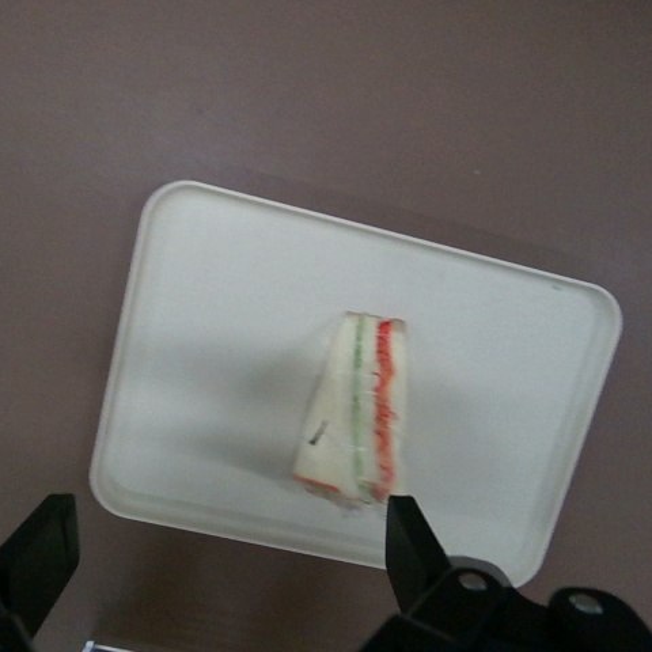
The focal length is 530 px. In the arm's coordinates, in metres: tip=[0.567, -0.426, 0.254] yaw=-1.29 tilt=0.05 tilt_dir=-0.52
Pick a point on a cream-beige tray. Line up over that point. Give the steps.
Cream-beige tray: at (219, 341)
Going straight down, the gripper lands at: (245, 360)
Error right in the picture ~ -0.020 m
Error up in the picture ~ 0.015 m
Picture right, in the arm's axes = (cos(yaw), sin(yaw)) = (cos(-1.29), sin(-1.29)) = (0.277, -0.961)
Picture up, in the arm's axes = (-sin(yaw), cos(yaw)) = (0.961, 0.277)
Move = error right * picture right + error up * picture up = -0.020 * (0.277, -0.961) + 0.015 * (0.961, 0.277) = (0.009, 0.023) m
New position = tip + move = (0.567, -0.426) + (0.009, 0.023) = (0.576, -0.403) m
Distance to move = sqrt(0.009**2 + 0.023**2) = 0.025 m
Already lined up (within 0.02 m)? 0.025 >= 0.02, so no
